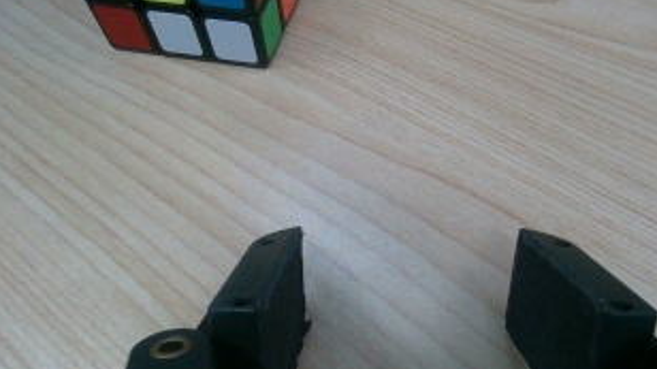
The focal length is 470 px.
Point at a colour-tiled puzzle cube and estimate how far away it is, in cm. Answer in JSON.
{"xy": [210, 26], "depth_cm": 13.9}
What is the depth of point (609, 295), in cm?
6.5
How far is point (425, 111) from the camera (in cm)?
14.2
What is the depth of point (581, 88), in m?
0.15
